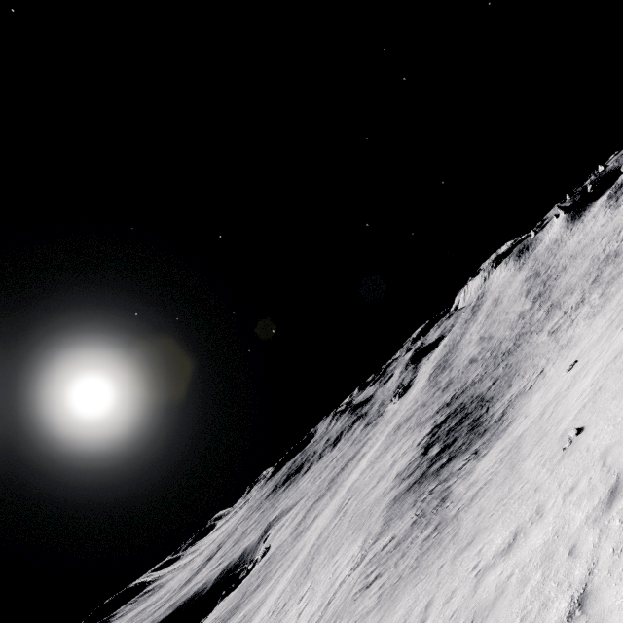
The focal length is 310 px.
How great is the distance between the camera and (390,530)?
1873cm

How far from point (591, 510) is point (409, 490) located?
1933cm

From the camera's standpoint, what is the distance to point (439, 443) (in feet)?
93.6

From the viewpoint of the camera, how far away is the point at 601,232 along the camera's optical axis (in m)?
50.5

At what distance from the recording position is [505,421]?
2153 cm

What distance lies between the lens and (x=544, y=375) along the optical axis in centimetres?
2422

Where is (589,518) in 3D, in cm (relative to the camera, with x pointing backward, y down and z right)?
(-592, 393, 528)

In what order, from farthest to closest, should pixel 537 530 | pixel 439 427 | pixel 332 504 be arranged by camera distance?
pixel 332 504 → pixel 439 427 → pixel 537 530

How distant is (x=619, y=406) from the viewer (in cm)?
844

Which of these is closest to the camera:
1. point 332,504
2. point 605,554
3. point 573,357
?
point 605,554

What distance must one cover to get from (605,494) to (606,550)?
59.3 inches

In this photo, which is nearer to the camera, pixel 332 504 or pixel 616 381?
pixel 616 381

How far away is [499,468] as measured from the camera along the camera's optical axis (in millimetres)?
14312

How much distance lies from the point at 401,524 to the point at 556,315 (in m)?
35.2

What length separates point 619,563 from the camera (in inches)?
176

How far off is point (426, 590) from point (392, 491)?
17286mm

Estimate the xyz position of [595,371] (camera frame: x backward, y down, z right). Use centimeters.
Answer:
(-1341, 258, 1222)

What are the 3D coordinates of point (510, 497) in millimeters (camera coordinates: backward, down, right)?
(-10461, 6260, 6685)

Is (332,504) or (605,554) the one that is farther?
(332,504)

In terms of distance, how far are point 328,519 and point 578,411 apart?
40282 mm

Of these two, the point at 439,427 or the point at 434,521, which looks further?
the point at 439,427

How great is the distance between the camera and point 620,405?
8.43 meters

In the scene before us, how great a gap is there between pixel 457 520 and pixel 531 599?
8363 mm
